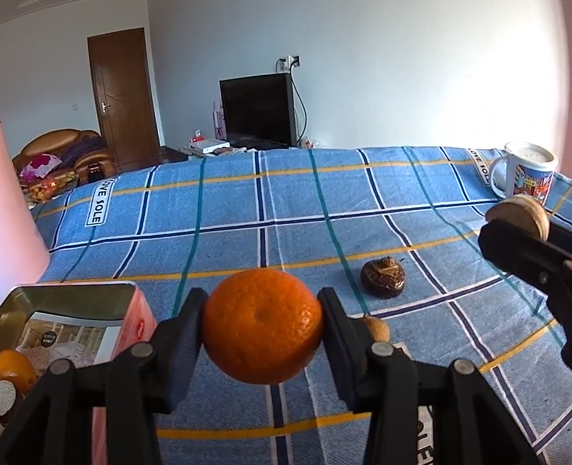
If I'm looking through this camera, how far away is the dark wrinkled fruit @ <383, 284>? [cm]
The depth is 22.4 centimeters.

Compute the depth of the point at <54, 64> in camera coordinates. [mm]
Around 2380 millimeters.

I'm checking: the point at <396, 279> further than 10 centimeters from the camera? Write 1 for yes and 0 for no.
1

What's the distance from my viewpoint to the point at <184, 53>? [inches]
100.1 inches, roughly.

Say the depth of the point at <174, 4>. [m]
The point at <174, 4> sits about 2.328 meters away.

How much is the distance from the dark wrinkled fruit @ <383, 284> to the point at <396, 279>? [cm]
approx 1.2 centimeters

